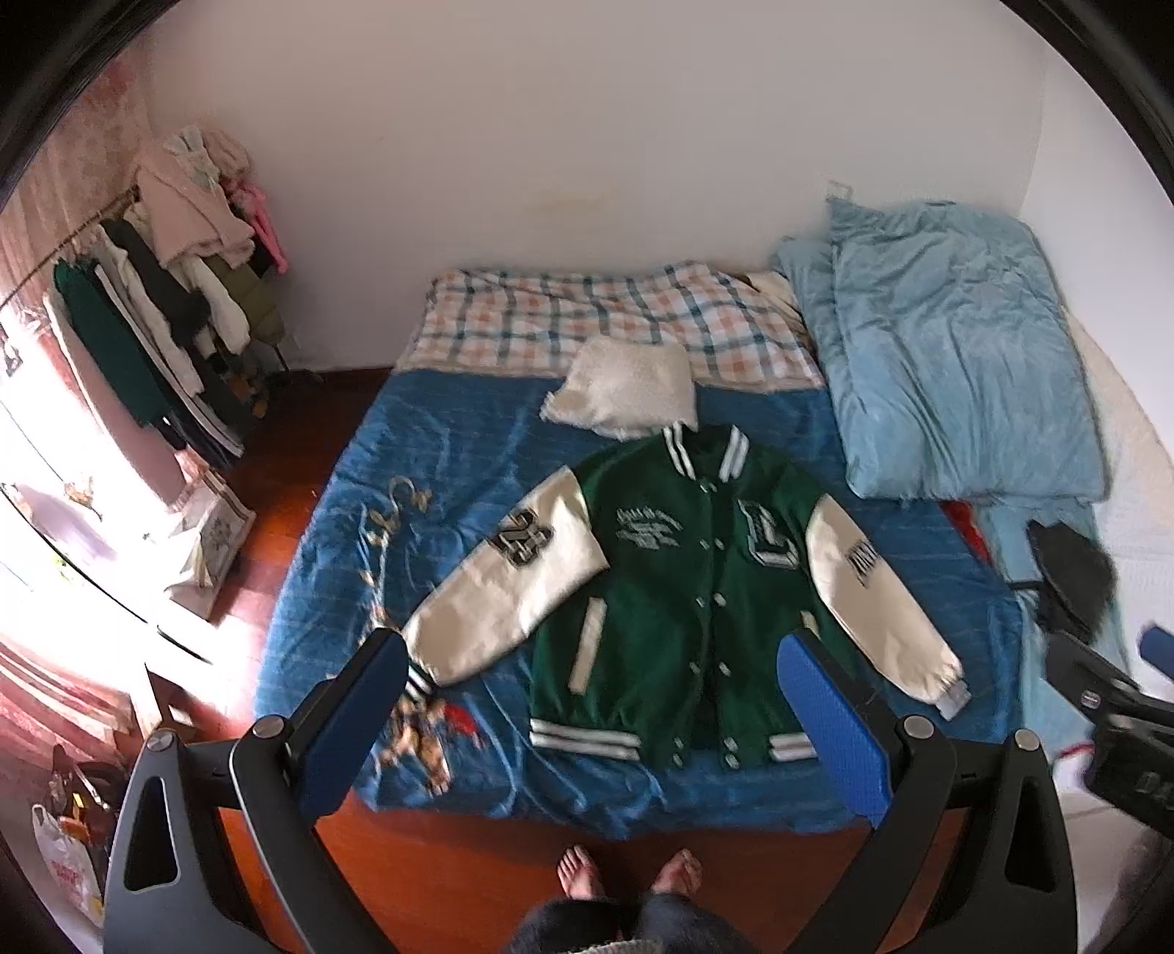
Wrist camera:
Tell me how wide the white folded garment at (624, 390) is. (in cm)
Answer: about 29 centimeters
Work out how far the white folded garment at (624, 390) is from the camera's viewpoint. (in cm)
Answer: about 94 centimeters
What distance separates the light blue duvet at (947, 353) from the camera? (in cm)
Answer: about 84 centimeters
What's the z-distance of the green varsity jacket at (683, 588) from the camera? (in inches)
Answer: about 29 inches
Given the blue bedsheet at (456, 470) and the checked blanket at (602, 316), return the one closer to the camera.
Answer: the blue bedsheet
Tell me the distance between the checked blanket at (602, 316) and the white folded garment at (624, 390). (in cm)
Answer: about 38 centimeters
